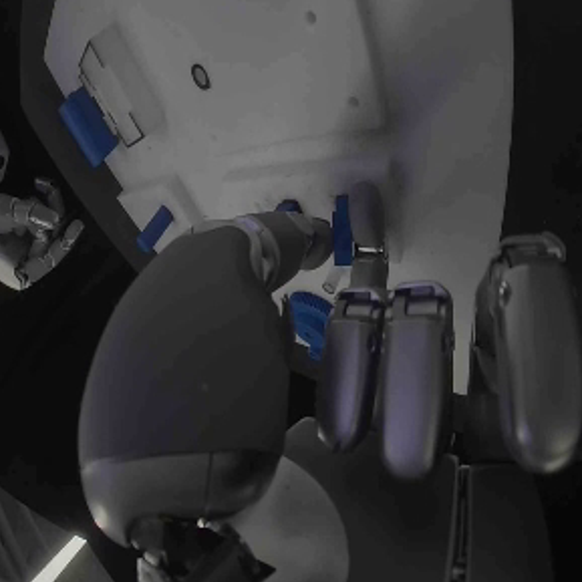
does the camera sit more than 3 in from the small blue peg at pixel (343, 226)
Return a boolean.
True
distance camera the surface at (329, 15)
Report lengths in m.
0.075 m.
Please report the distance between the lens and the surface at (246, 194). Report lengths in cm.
17.0 cm.
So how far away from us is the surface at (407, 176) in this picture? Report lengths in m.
0.113 m.
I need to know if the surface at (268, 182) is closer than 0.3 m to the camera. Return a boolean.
True
